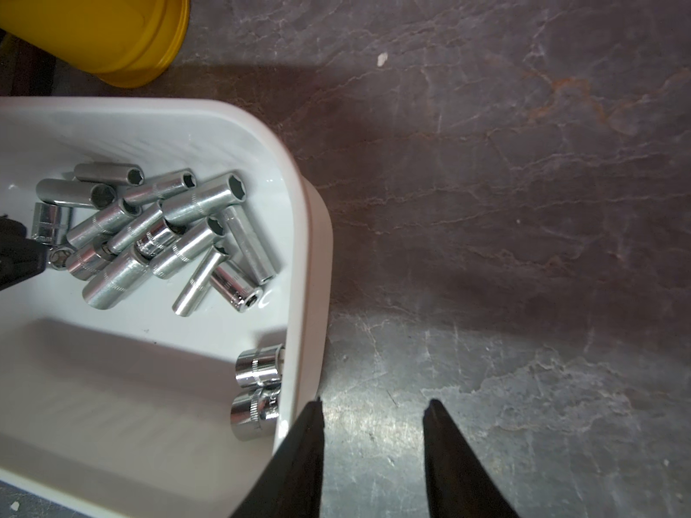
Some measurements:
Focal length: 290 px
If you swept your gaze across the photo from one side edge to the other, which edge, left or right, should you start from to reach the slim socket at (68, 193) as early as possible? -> left
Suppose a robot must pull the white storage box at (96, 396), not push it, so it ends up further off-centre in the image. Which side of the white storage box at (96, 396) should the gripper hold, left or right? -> left
